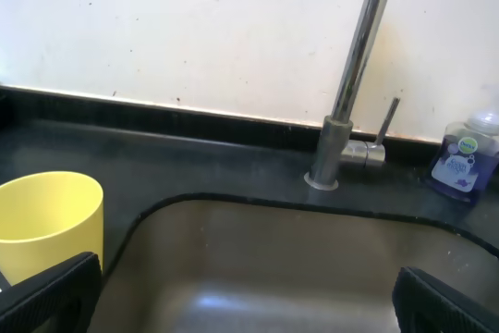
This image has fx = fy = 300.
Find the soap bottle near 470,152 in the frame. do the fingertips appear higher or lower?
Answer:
In the frame, the fingertips appear lower than the soap bottle near 470,152.
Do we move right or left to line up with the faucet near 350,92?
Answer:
Right for the faucet near 350,92.
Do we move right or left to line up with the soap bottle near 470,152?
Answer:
Right for the soap bottle near 470,152.
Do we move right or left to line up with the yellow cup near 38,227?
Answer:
Left for the yellow cup near 38,227.
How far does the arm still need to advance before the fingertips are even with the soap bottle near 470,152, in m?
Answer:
0.299 meters along the approach axis.
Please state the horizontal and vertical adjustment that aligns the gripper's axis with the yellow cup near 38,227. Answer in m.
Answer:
The in-plane displacement from the gripper axis to the yellow cup near 38,227 amounts to 0.164 meters to the left and 0.073 meters down.
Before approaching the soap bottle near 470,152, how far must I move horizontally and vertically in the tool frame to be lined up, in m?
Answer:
It's 0.292 meters to the right and 0.093 meters down.
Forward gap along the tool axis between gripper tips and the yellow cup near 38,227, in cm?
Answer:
About 11.1 centimeters.
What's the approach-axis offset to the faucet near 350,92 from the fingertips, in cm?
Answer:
Approximately 28.3 centimeters.
